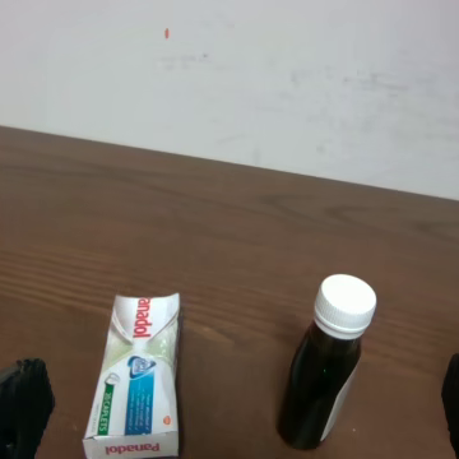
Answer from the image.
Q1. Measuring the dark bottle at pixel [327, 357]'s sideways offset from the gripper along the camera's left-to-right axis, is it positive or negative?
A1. Positive

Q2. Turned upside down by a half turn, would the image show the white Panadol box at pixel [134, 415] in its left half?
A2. No

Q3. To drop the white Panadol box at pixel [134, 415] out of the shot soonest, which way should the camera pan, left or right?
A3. Right

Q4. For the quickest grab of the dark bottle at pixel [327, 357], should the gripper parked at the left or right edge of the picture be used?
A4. Right

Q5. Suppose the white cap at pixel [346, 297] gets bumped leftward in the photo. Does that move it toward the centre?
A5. Yes

